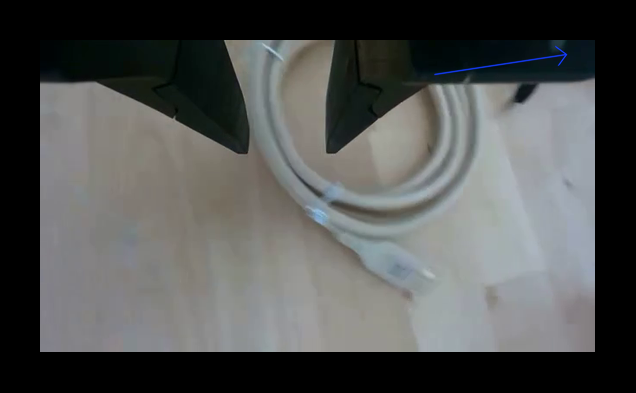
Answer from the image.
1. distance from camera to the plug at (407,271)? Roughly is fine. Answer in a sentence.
As far as I can tell, the plug at (407,271) is 146 mm from the camera.
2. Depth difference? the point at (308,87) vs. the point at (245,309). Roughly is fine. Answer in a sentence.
Relative to the camera, the point at (308,87) is deeper than the point at (245,309) by 35 mm.
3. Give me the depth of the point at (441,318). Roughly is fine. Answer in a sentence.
As far as I can tell, the point at (441,318) is 143 mm from the camera.
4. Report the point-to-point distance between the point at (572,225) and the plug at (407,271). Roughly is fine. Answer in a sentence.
In the real scene, the point at (572,225) and the plug at (407,271) are separated by 119 mm, point to point.
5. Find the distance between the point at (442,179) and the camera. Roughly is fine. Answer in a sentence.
Looking through the camera, the point at (442,179) is about 156 mm away.
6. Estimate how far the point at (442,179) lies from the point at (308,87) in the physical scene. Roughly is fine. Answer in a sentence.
A straight line from the point at (308,87) to the point at (442,179) would be 93 mm long.
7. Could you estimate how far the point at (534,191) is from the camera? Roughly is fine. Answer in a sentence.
The distance from the camera to the point at (534,191) comes out to 175 mm.
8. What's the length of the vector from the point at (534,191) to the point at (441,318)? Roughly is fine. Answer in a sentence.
The direct distance between the point at (534,191) and the point at (441,318) works out to 104 mm.
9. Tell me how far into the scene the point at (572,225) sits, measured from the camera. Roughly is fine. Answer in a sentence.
The camera sees the point at (572,225) at a depth of 174 mm.
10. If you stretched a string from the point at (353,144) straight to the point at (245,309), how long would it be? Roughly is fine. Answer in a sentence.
The segment joining the point at (353,144) and the point at (245,309) has a length of 101 mm.
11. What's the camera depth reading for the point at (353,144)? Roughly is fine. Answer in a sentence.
The camera is separated from the point at (353,144) by 158 mm.
